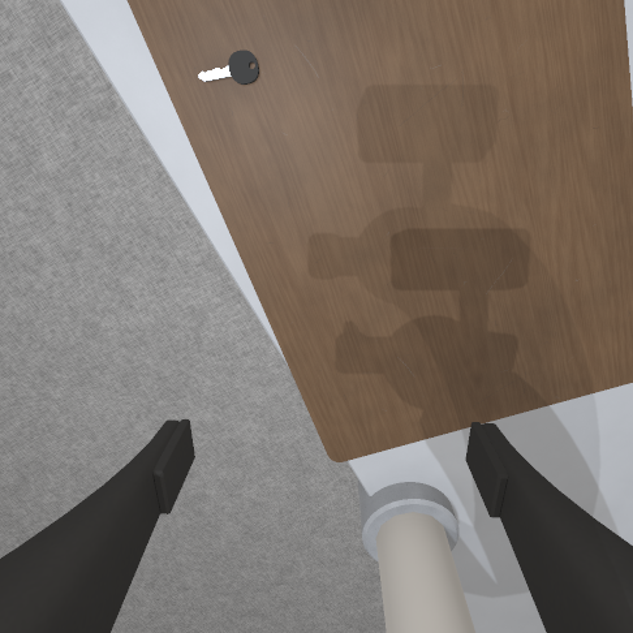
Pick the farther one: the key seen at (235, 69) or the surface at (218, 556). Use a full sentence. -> For the key seen at (235, 69) versus the surface at (218, 556), the deeper object is the surface at (218, 556).
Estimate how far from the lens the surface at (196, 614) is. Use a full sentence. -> The surface at (196, 614) is at a depth of 61.3 inches.
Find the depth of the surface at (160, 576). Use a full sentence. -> The distance between the lens and the surface at (160, 576) is 58.3 inches.
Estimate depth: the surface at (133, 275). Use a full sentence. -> As far as I can tell, the surface at (133, 275) is 40.7 inches from the camera.
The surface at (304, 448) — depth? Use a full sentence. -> The depth of the surface at (304, 448) is 48.7 inches.
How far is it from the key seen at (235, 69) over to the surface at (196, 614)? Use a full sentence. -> The distance of the key seen at (235, 69) from the surface at (196, 614) is about 73.7 inches.
